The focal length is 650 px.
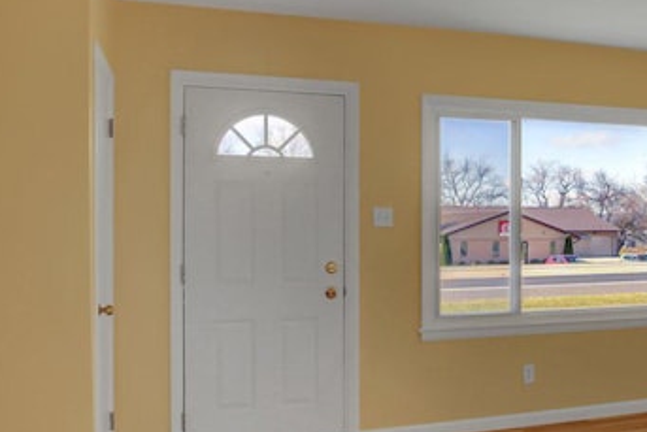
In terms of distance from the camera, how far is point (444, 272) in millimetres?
4125

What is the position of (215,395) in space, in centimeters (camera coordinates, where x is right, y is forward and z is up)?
(-61, 384, -104)

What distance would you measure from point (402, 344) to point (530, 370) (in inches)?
36.8

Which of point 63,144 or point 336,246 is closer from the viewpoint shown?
point 63,144

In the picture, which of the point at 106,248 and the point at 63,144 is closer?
the point at 63,144

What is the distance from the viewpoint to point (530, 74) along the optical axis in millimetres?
4228

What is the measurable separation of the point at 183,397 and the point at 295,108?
179 centimetres

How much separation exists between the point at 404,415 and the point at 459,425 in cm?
38

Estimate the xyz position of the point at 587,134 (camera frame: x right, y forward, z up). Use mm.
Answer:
(1862, 4391, 573)

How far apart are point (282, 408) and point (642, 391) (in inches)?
101

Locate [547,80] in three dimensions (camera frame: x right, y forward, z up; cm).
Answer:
(152, 425, 92)

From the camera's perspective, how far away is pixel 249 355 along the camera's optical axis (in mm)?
3869

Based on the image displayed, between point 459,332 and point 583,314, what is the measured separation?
95cm

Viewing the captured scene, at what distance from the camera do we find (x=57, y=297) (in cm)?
286

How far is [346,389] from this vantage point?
3.94 m

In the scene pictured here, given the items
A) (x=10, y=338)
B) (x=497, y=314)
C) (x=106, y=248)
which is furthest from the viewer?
(x=497, y=314)

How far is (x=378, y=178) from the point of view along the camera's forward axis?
4.01 meters

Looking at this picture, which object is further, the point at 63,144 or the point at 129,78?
the point at 129,78

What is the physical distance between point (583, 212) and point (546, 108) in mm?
780

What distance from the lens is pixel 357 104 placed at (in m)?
3.99

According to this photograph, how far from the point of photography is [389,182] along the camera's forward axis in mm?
4025

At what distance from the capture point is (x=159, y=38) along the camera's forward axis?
3810 mm

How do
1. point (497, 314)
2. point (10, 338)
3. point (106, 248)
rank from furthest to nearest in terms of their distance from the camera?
point (497, 314) → point (106, 248) → point (10, 338)
